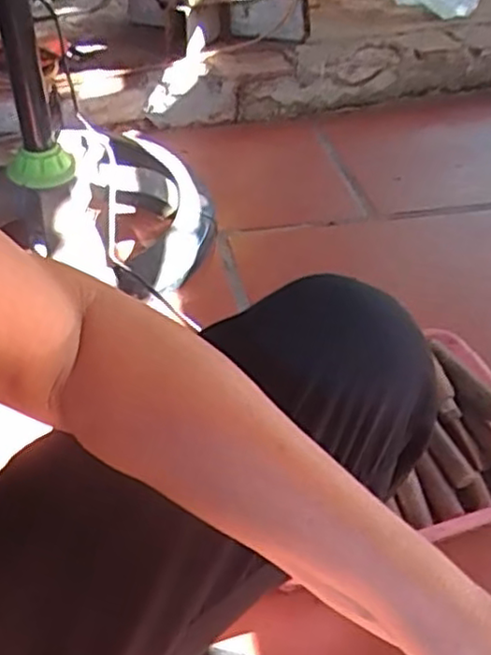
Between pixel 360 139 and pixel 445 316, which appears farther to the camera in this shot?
pixel 360 139

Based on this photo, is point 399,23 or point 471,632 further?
point 399,23

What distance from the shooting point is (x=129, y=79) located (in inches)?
49.12

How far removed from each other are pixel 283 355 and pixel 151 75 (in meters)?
1.035

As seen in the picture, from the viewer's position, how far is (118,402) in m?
0.288

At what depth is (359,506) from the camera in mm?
257

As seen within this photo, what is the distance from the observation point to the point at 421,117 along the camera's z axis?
136.7 centimetres

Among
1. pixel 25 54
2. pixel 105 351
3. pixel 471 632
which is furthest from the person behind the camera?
pixel 25 54

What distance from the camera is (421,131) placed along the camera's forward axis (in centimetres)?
129.9

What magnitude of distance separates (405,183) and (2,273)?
102.1 cm

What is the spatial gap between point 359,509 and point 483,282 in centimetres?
77.9

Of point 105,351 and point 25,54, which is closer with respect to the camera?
point 105,351

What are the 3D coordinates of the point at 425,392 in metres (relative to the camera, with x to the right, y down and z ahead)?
(0.090, 0.033, 0.347)

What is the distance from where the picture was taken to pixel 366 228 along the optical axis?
3.543 ft

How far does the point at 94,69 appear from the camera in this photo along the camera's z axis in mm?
1273

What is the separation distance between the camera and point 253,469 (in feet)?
0.874

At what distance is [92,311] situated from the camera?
0.995 ft

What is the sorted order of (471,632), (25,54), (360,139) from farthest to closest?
(360,139), (25,54), (471,632)

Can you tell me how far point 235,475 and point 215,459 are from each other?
10 mm

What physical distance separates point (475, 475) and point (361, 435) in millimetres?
376

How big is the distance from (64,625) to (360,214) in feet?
2.894

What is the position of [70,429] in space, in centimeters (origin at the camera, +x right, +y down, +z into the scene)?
(-8.0, 4.7, 31.1)

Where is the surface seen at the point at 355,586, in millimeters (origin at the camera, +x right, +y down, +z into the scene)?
(41, 95, 249)
